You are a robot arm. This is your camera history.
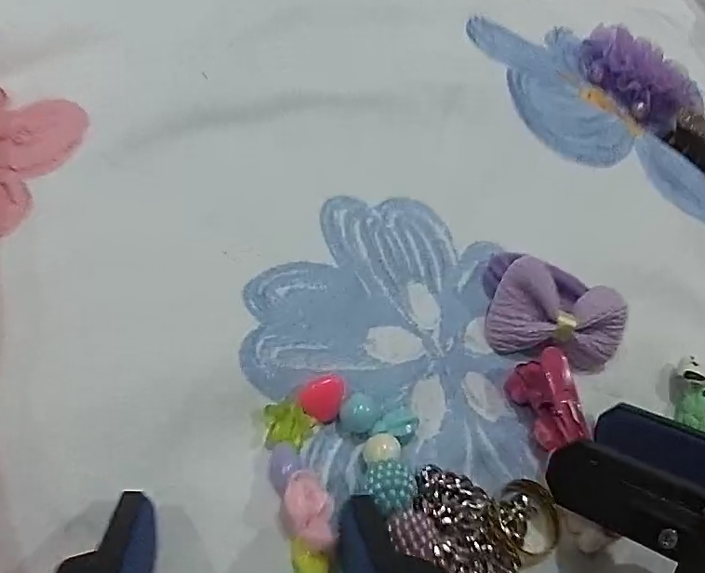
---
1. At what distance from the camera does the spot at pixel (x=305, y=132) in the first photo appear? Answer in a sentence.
I'd estimate 19.2 centimetres.
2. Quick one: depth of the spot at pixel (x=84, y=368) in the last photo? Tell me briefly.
12.7 centimetres, roughly.
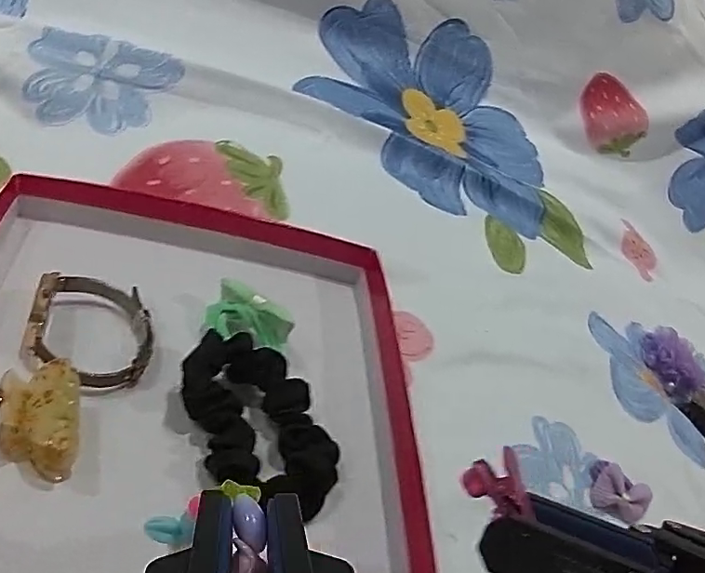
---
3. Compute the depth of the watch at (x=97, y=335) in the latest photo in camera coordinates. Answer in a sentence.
The camera is 24.5 centimetres from the watch at (x=97, y=335) in the latest photo.
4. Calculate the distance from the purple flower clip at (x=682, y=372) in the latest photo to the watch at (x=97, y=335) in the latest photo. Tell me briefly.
Looks like 49.4 centimetres.
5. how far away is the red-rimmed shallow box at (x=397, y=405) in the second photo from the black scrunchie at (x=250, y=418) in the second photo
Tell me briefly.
Somewhere around 6.8 centimetres.
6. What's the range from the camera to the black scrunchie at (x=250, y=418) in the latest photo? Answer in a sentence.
I'd say 24.0 centimetres.
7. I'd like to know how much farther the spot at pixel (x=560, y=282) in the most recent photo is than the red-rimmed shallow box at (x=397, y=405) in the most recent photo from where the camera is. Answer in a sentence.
It's 22.8 centimetres deeper.
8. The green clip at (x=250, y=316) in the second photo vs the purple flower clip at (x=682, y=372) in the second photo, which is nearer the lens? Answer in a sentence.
The green clip is nearer the lens.
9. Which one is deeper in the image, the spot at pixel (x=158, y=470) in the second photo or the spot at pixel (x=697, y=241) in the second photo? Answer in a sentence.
The spot at pixel (x=697, y=241) in the second photo is the farther one.
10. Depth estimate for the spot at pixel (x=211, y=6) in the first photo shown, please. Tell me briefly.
Maybe 22.0 centimetres.
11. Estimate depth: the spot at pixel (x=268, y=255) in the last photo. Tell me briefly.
32.7 centimetres, roughly.
